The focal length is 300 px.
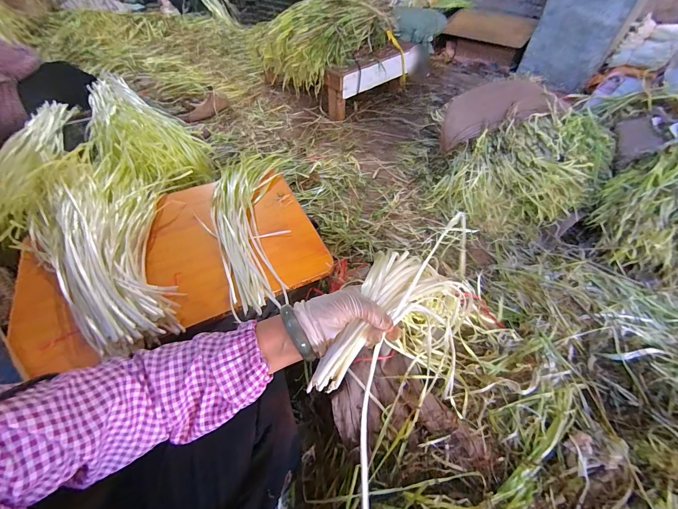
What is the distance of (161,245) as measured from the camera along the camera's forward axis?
686 millimetres

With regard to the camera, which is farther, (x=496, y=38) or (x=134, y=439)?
(x=496, y=38)

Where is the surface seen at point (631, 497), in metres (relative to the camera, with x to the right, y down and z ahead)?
(0.516, 0.428, 0.539)

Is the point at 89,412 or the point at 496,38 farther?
the point at 496,38

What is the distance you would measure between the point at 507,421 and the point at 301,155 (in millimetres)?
1264

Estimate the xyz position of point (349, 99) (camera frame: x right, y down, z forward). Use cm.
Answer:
(5.3, -79.6, 156.7)

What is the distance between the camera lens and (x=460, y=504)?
1.697ft

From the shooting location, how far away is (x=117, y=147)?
0.798 m

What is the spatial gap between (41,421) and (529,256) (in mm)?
1198

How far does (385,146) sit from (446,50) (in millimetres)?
1314

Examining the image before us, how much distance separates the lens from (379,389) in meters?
0.638

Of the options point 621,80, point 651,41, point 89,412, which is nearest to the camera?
point 89,412

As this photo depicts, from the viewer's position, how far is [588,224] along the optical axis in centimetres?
96.3

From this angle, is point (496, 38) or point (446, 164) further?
point (496, 38)

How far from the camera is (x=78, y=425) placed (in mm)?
262

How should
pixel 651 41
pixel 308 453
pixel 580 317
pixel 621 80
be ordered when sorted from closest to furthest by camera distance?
pixel 308 453, pixel 580 317, pixel 621 80, pixel 651 41

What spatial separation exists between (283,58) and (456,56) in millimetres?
1422

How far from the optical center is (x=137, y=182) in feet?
2.578

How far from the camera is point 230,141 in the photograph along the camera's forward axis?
4.891 feet

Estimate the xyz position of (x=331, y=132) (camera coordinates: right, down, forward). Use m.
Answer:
(-0.036, -0.620, 1.546)

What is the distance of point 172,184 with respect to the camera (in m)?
0.833

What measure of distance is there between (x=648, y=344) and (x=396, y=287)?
82.8 cm

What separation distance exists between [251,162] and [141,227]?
33.2 centimetres
